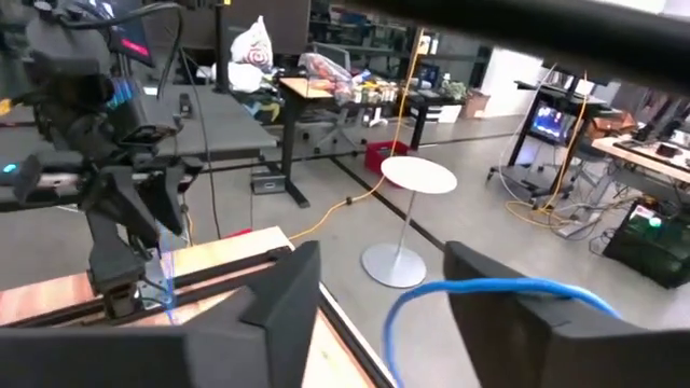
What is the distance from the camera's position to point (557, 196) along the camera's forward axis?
3186 mm

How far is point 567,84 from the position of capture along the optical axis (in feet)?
9.643

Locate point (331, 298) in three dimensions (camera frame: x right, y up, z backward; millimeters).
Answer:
(-47, -240, -810)

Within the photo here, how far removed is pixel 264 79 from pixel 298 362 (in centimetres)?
305.9

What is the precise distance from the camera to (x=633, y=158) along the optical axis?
2.235 m

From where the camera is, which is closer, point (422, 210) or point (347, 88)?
point (347, 88)

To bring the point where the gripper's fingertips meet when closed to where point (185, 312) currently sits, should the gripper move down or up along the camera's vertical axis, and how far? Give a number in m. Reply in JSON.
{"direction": "down", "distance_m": 0.230}

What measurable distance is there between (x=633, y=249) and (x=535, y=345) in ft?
10.476

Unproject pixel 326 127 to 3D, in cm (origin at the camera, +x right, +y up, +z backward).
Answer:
(-28.1, 74.2, -384.7)

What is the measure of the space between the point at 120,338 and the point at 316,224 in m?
2.412

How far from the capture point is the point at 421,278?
6.850 ft

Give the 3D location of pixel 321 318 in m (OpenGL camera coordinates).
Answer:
(-0.066, -0.274, -0.771)

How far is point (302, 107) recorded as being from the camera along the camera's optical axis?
2.287m

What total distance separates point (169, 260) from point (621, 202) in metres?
3.544

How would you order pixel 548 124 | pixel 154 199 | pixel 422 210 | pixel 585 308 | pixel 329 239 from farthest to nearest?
pixel 548 124
pixel 422 210
pixel 329 239
pixel 154 199
pixel 585 308

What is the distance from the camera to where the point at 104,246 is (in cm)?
61.8

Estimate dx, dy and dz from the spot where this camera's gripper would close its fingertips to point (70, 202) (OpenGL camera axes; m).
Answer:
(-0.286, 0.011, -0.228)

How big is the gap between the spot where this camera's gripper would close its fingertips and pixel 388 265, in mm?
2089

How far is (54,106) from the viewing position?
0.357 metres

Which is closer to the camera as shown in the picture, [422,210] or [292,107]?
[292,107]

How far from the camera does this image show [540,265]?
2381 mm

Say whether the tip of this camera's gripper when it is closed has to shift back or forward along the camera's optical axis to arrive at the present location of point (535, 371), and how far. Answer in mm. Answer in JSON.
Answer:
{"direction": "back", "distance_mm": 48}

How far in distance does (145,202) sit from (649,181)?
115.54 inches

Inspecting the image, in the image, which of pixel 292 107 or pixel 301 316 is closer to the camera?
pixel 301 316

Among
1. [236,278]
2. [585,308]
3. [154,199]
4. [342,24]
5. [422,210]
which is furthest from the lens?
[342,24]

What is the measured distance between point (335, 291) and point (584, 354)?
1.938 m

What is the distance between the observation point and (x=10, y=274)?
1.662 metres
